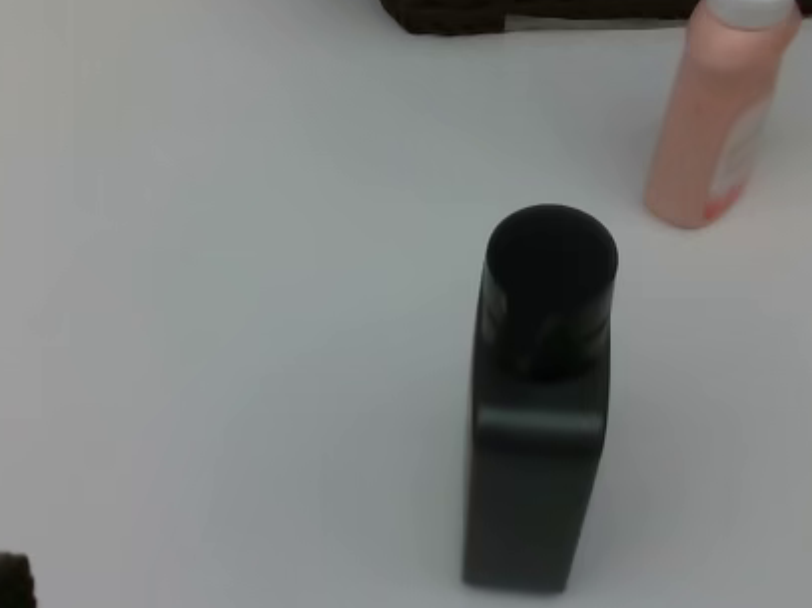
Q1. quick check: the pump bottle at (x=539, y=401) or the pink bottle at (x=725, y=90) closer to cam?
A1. The pump bottle.

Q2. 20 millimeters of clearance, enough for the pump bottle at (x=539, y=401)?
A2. No.

